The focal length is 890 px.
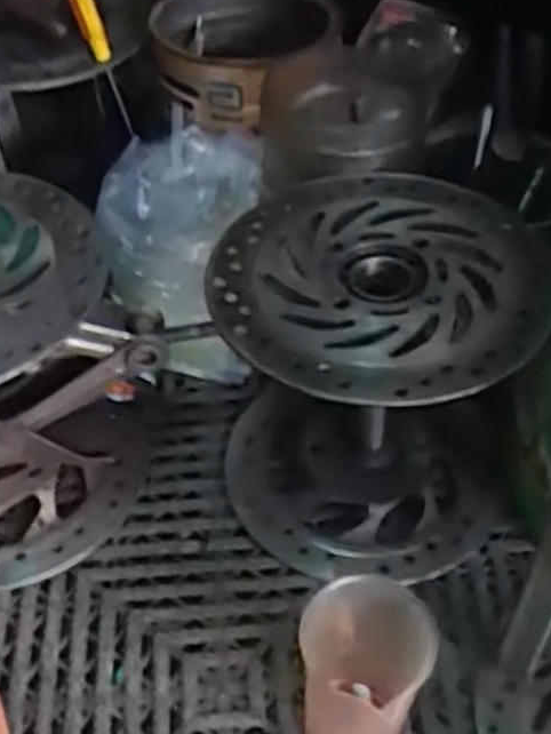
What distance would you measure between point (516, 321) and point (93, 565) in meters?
0.34

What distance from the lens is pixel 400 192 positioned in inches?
25.03

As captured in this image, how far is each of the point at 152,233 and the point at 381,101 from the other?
0.710ft

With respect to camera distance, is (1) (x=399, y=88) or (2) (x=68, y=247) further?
(1) (x=399, y=88)

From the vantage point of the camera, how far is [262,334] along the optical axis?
53.2cm

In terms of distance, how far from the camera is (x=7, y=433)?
656 millimetres

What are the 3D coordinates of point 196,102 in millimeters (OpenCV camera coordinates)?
(-63, -213, 744)

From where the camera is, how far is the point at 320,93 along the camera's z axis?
0.75 m

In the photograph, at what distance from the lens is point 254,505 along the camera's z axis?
0.67 metres

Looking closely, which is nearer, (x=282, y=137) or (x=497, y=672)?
(x=497, y=672)

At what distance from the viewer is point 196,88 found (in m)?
0.73

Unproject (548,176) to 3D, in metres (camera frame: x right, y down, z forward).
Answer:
(0.221, -0.154, 0.722)

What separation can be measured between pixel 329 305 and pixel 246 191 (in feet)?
0.66

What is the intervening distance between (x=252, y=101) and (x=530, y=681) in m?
0.48

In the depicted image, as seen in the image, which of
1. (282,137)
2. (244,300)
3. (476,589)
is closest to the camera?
(244,300)

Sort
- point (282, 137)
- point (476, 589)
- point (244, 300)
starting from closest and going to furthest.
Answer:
point (244, 300), point (476, 589), point (282, 137)

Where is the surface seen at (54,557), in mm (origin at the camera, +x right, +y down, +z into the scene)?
(-158, 136, 642)

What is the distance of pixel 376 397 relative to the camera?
489 millimetres

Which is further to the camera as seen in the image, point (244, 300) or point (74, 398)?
point (74, 398)

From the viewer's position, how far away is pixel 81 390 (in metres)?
0.64

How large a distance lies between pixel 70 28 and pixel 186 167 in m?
0.16

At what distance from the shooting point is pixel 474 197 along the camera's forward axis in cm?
61.8
